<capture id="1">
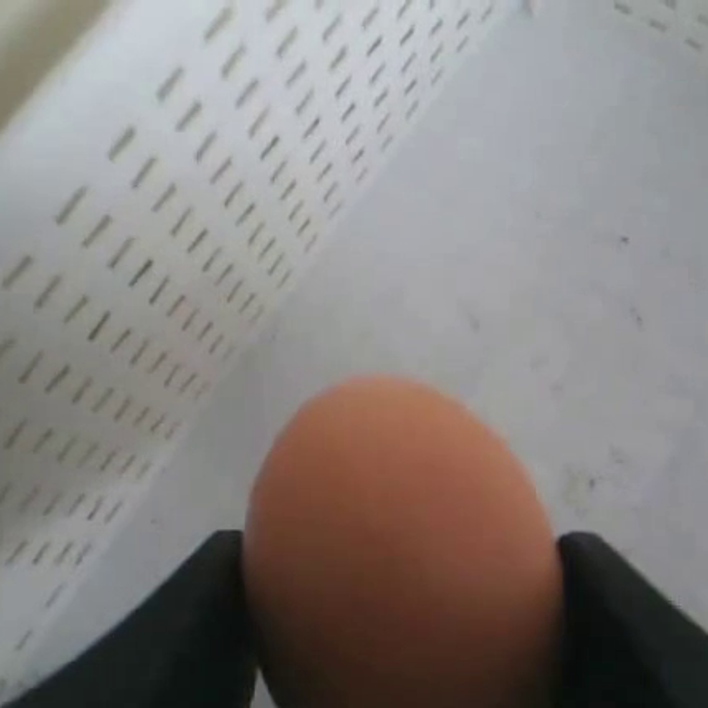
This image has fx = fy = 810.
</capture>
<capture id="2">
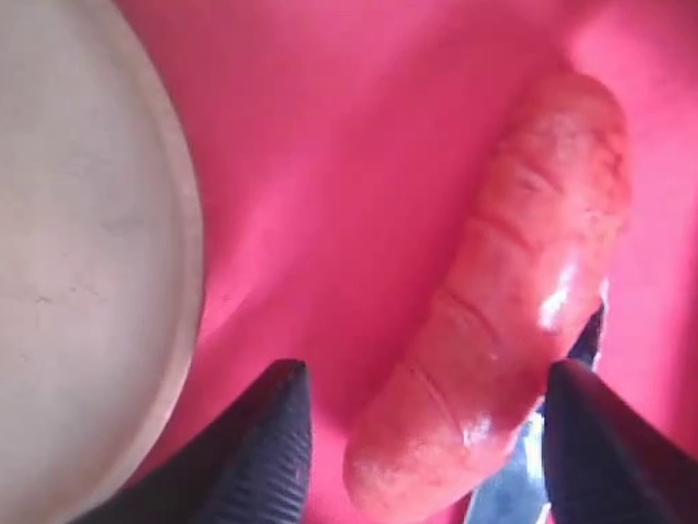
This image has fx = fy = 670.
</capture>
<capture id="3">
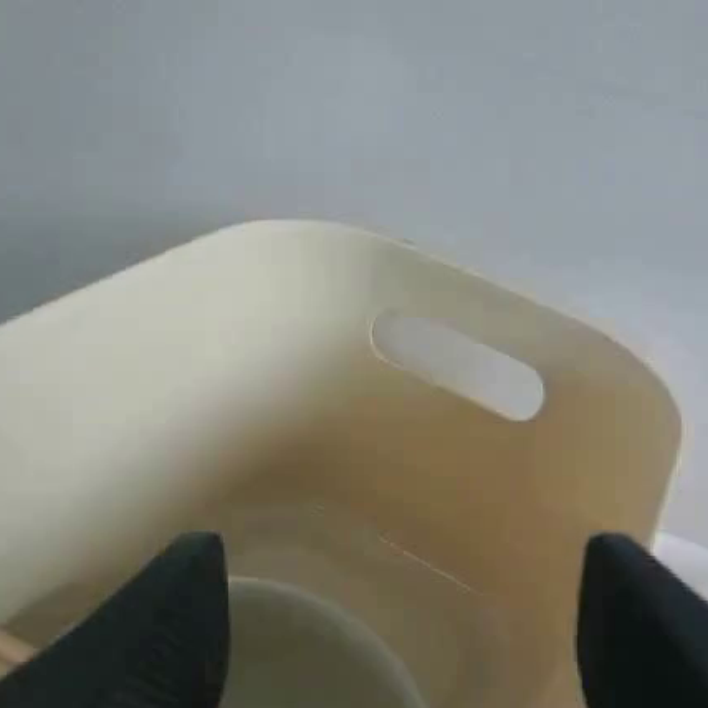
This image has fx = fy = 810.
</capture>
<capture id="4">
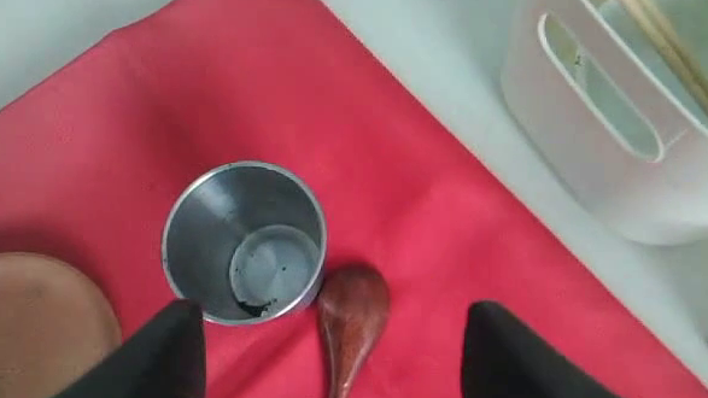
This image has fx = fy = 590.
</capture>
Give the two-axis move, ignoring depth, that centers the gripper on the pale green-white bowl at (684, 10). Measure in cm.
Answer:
right 19.7 centimetres; up 4.4 centimetres
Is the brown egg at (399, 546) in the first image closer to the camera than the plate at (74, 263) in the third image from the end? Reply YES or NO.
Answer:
YES
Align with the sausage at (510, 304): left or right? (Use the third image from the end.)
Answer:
right
